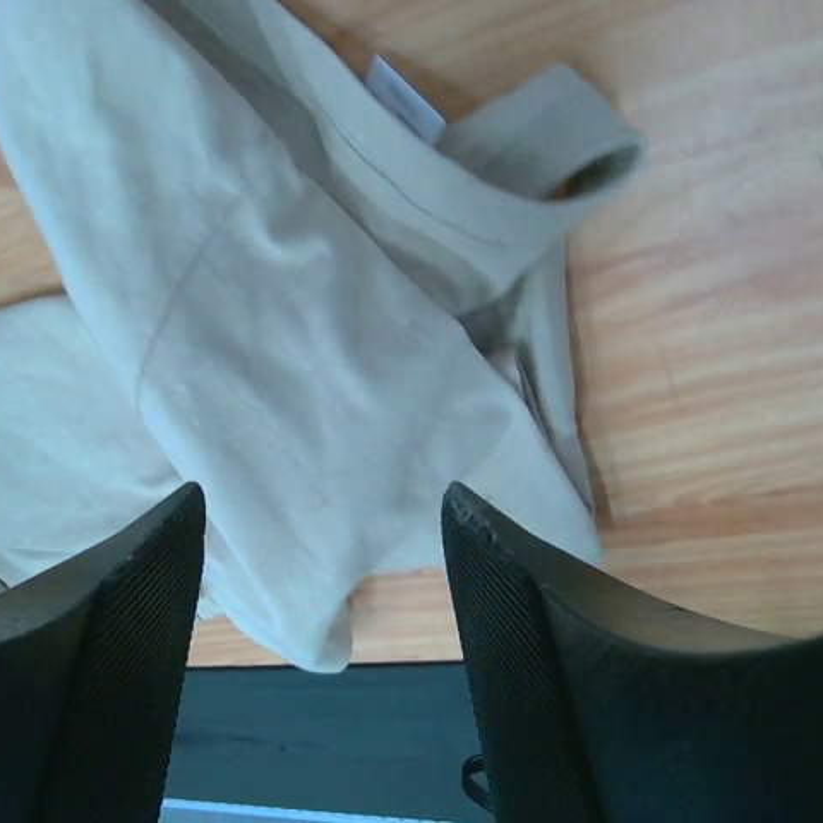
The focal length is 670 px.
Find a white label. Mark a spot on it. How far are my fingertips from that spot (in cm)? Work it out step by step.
Where the fingertips would meet: pixel (323, 499), depth: about 14.9 cm
White label: pixel (403, 98), depth: about 19.0 cm
Forward = object depth - fingertip depth = 19.0 - 14.9 = 4.1 cm
Right of the fingertips: about 2.3 cm
Down from the fingertips: about -10.9 cm
Distance = sqrt(forward^2 + right^2 + down^2) = sqrt(4.1^2 + 2.3^2 + (-10.9)^2) = 11.9 cm
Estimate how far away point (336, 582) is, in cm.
22.8
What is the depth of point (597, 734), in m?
0.065
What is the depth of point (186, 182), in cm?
18.7
